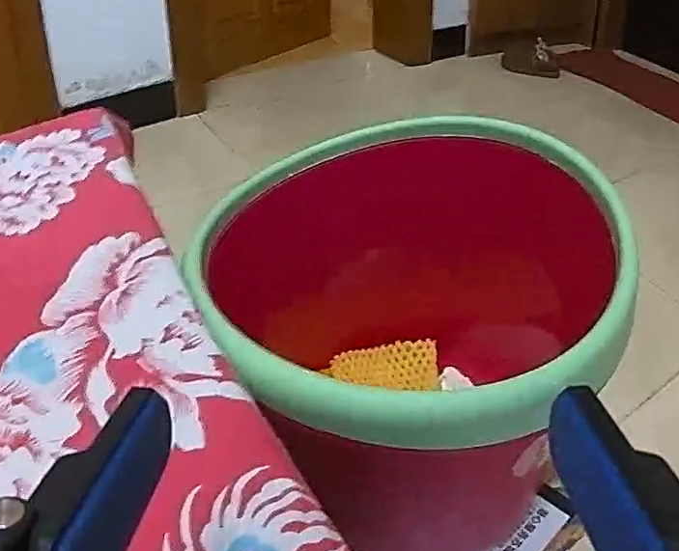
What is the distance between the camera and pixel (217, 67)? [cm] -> Depth: 200.7 centimeters.
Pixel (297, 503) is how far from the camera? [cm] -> I'd say 17.1 centimeters.
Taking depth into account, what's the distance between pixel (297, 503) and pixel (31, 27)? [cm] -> approx 162.8 centimeters
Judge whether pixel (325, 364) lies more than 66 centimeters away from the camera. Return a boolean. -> false
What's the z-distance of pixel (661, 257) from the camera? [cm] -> About 115.6 centimeters.
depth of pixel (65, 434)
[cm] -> Roughly 18.8 centimeters from the viewpoint.
